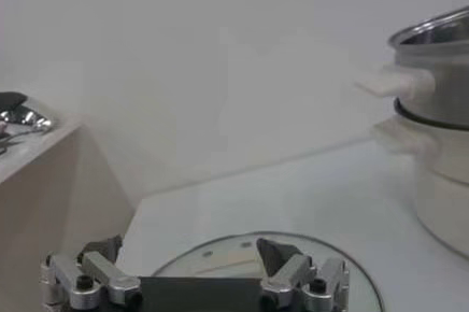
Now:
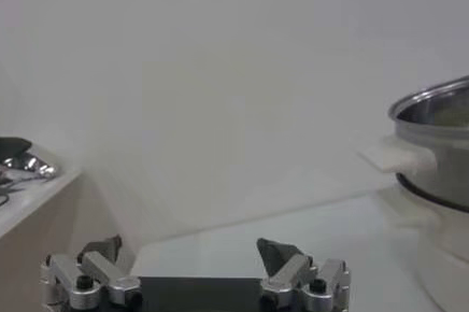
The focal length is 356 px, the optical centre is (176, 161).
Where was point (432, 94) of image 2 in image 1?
[434, 25]
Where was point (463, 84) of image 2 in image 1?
[466, 13]
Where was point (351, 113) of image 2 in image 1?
[351, 57]
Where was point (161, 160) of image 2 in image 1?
[159, 111]
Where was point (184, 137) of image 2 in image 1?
[181, 86]
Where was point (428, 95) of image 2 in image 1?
[430, 26]
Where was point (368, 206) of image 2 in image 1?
[366, 150]
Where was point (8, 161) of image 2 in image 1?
[4, 115]
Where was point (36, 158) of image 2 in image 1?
[32, 112]
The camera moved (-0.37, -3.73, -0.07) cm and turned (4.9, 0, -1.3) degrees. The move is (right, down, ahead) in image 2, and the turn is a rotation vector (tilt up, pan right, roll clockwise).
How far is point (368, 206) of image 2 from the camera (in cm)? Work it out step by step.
Match in image 1: (366, 150)
Lens distortion: small
Corrected for the turn = (366, 150) rotated by (-4.9, 0, 1.3) degrees = (366, 185)
Shift in y = 185 − 206 = -21 px
Pixels from centre = 185 − 161 = 24 px
Depth = (focal length × move down − pixels from centre × move ahead) ÷ shift = (356 × (-3.73) − 24 × (-0.07)) ÷ (-21) = (-1327.88 − (-1.68)) ÷ (-21) = -1326.2 ÷ (-21) = 63.2 cm
